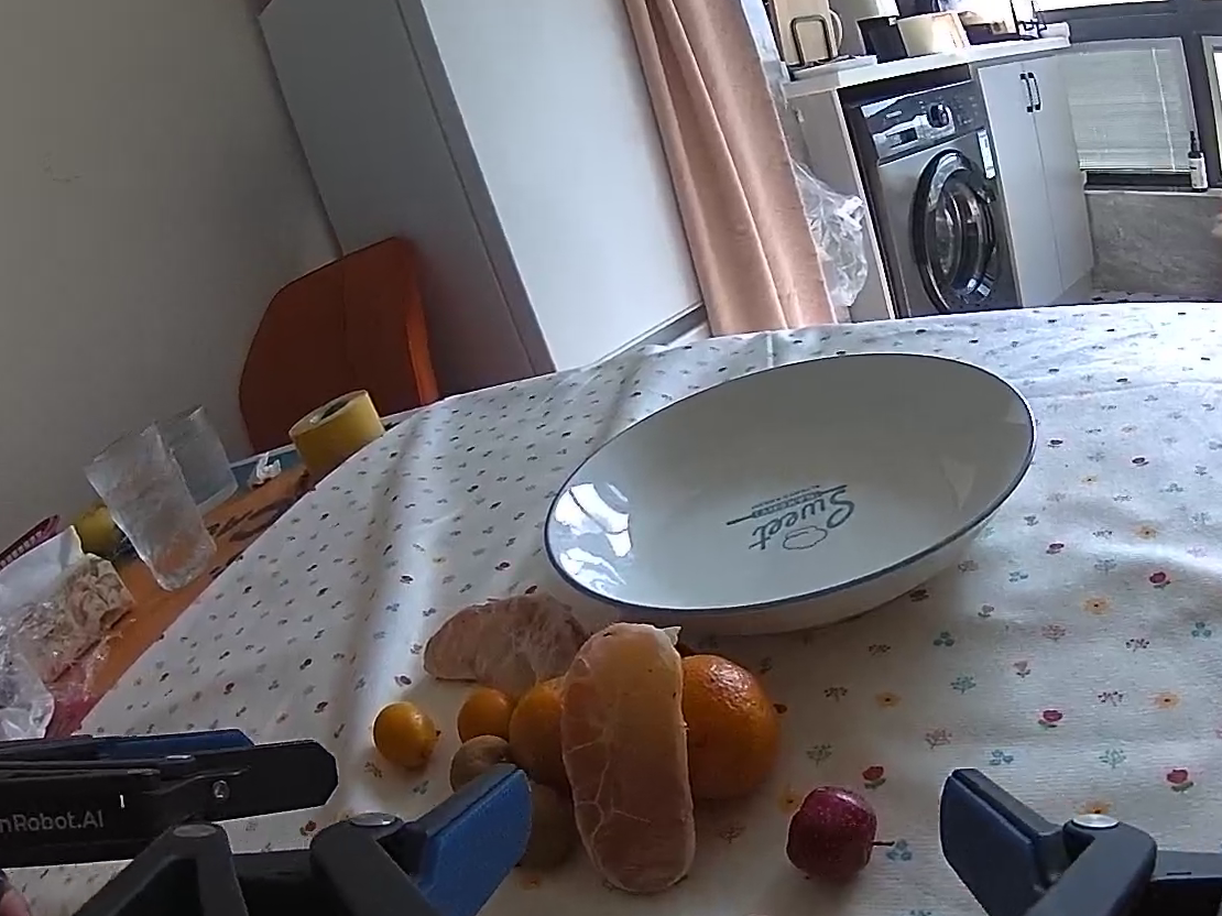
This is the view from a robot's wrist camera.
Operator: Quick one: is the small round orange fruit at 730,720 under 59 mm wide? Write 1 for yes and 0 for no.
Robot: 1
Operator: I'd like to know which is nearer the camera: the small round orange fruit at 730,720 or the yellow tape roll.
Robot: The small round orange fruit.
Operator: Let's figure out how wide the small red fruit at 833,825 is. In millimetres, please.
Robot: 22 mm.
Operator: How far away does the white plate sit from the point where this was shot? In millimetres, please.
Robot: 374 mm.
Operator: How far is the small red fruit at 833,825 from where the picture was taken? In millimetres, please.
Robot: 202 mm.
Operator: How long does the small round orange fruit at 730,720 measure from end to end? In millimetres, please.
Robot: 40 mm.
